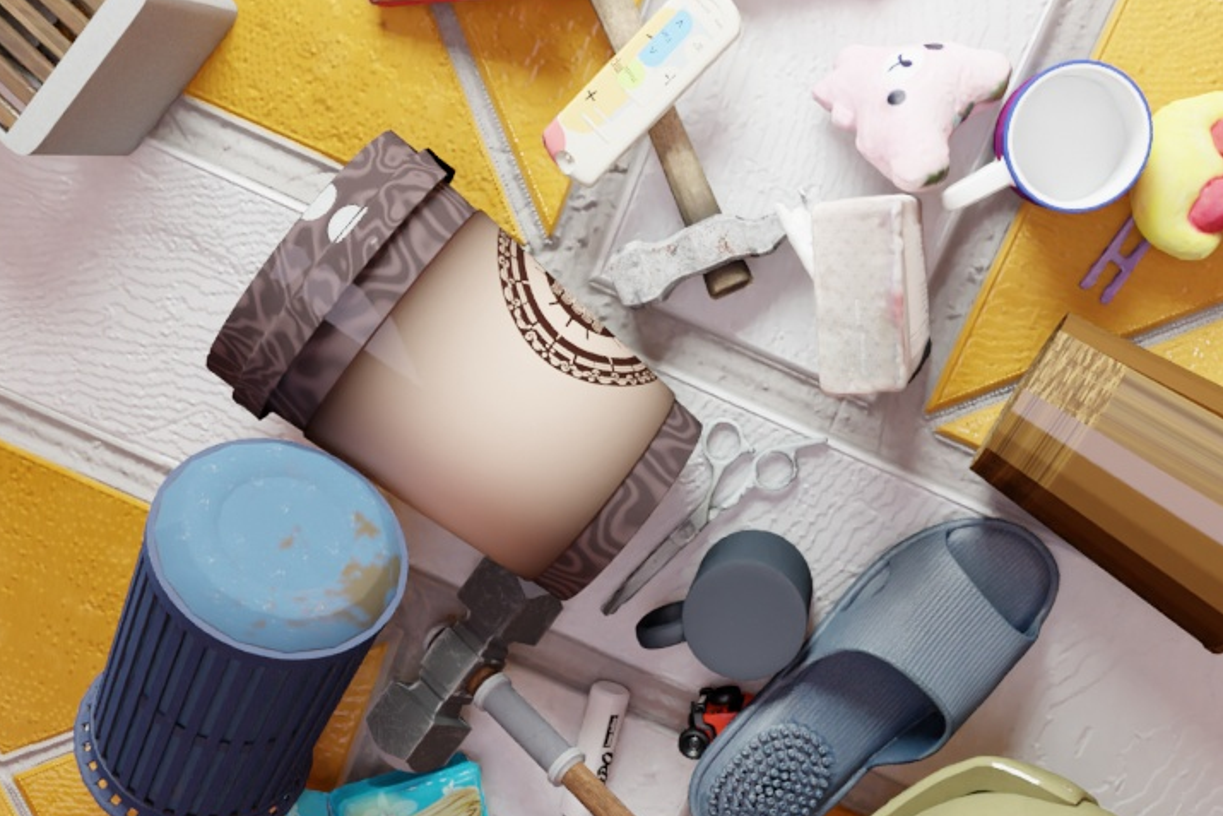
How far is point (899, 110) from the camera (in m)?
0.817
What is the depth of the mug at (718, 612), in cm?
91.9
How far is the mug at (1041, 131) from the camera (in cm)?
83.5
